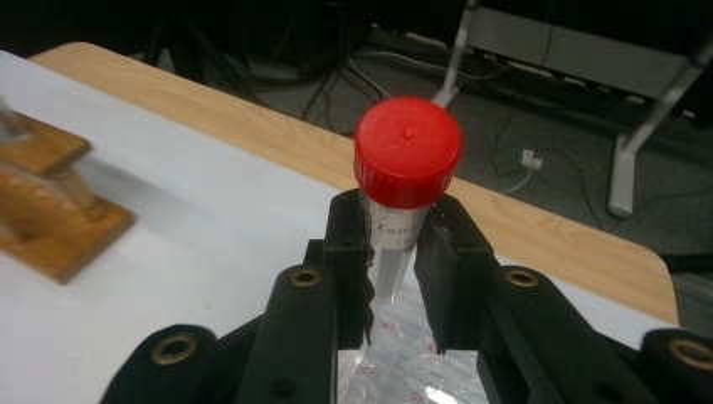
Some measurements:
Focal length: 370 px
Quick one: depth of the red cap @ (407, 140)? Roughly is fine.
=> Somewhere near 0.06 meters.
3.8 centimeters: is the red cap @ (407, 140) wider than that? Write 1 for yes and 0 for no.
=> 0
